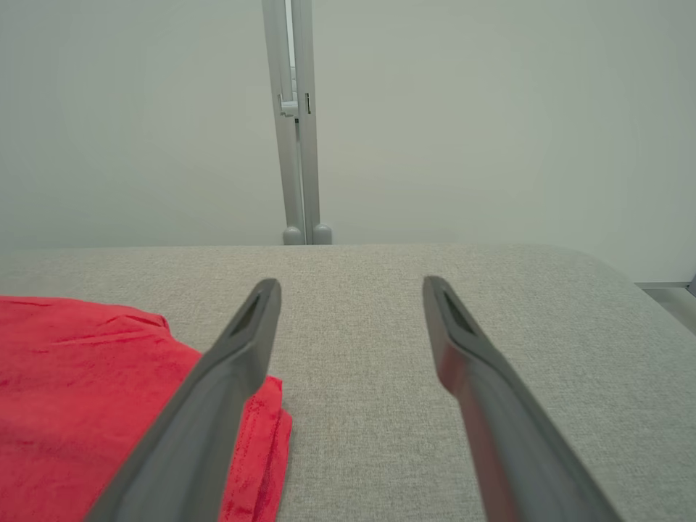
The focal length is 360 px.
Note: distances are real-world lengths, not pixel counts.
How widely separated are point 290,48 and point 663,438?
637 mm

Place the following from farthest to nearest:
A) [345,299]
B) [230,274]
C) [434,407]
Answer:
[230,274], [345,299], [434,407]

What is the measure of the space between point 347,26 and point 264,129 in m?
0.211

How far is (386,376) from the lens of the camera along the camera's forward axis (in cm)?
26.3

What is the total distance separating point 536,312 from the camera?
33.3 cm

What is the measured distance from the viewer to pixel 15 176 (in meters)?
0.637

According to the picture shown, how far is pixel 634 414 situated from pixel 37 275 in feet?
1.804

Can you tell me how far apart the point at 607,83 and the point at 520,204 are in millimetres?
241

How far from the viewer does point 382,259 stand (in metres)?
0.404

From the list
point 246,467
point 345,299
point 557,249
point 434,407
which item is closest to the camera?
point 246,467

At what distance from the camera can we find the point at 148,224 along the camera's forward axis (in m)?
0.703

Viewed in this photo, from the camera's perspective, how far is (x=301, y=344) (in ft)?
0.935

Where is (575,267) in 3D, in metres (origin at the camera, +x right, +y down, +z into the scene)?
(0.252, 0.007, 0.398)

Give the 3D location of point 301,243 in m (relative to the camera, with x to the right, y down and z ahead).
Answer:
(-0.093, -0.037, 0.724)

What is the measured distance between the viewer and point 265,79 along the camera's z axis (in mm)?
577

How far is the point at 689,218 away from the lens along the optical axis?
740mm

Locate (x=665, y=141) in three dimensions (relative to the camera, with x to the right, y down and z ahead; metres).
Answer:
(0.588, -0.221, 0.654)

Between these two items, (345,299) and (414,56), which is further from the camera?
(414,56)

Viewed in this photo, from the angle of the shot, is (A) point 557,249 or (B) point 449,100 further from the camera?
(B) point 449,100

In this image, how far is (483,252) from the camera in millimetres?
423

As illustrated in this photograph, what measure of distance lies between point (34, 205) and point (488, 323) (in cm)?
83.7

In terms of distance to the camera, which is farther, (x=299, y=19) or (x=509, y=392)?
(x=299, y=19)

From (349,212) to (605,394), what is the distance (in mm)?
526
